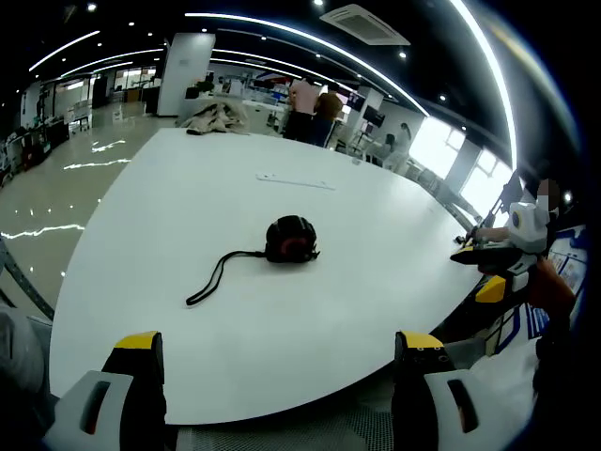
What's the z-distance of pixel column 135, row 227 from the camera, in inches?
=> Approx. 12.3 inches.
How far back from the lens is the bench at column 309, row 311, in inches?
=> Approx. 12.1 inches.
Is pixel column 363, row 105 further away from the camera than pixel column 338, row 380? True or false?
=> True.
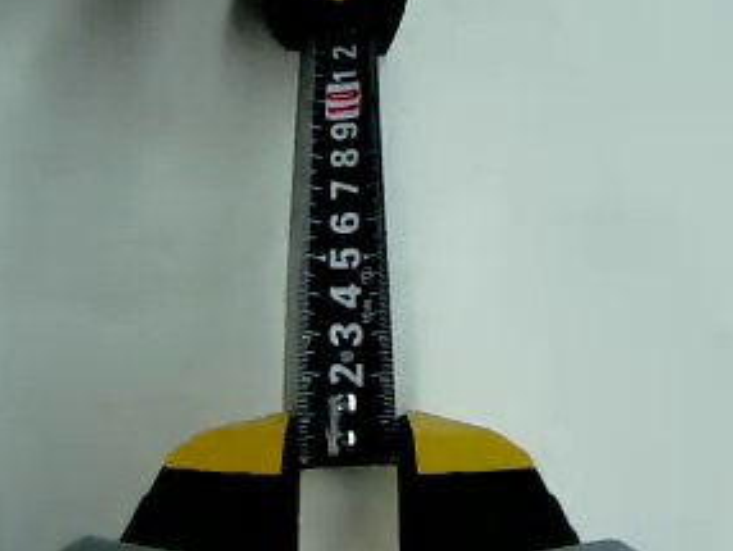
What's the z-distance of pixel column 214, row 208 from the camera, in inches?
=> Approx. 6.1 inches.
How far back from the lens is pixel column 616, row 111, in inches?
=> Approx. 6.9 inches.
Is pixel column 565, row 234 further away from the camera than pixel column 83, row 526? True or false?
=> True.
